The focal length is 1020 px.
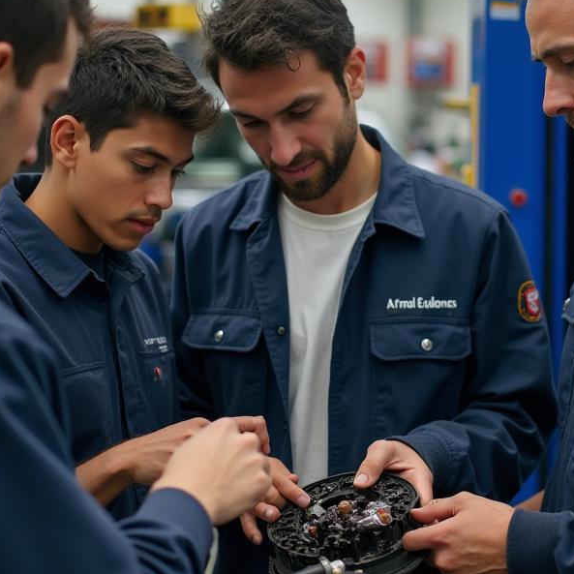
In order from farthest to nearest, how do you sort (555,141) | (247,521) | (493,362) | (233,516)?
(555,141) → (493,362) → (247,521) → (233,516)

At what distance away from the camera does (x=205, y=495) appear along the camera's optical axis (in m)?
1.02

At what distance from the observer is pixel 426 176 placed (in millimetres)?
1874

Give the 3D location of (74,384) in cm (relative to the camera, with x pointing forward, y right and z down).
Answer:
(152, -31, 14)

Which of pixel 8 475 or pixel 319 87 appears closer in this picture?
pixel 8 475

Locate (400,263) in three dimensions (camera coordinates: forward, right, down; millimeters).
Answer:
(1806, 201, -41)

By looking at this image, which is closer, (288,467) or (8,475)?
(8,475)

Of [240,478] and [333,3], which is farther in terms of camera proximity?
[333,3]

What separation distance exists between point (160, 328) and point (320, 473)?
38 centimetres

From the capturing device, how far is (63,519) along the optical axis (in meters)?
0.82

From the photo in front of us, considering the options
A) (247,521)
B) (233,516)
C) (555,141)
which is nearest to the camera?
(233,516)

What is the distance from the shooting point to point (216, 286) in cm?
192

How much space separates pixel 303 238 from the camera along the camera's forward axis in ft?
6.12

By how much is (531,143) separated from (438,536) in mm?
1261

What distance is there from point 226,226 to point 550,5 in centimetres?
76

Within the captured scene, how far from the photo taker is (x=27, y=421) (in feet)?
2.75

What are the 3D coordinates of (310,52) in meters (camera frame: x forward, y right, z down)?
(1.71, 0.04, -0.39)

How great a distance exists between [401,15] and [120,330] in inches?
573

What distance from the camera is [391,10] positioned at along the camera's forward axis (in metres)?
15.3

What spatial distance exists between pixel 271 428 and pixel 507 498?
1.41 ft

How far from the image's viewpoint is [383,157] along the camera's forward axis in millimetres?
1888

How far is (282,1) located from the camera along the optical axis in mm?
1705

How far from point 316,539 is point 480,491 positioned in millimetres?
408
